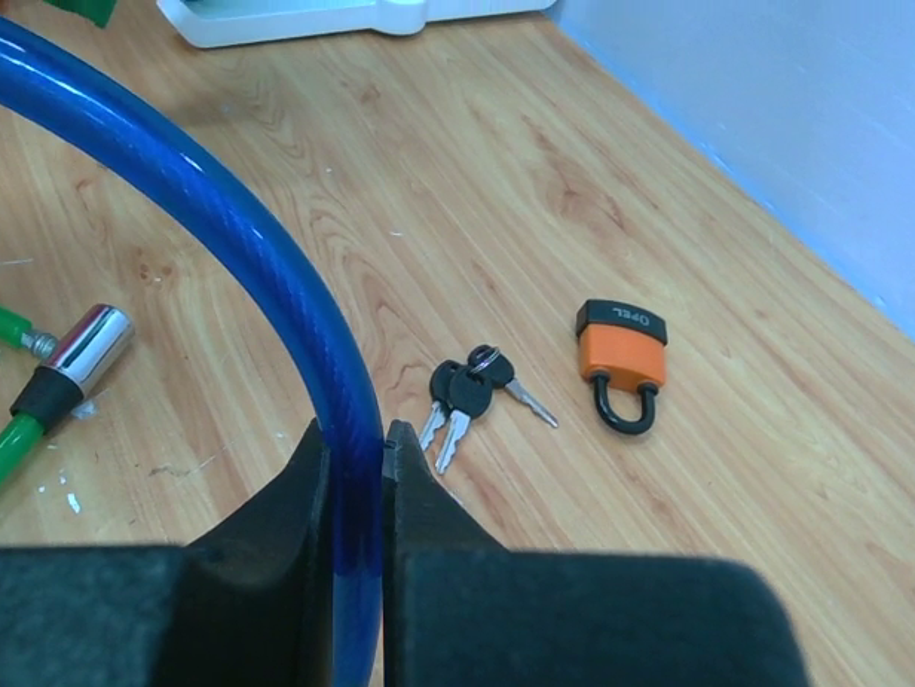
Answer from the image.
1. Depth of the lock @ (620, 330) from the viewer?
33.1 centimeters
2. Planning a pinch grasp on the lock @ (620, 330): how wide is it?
4.4 centimeters
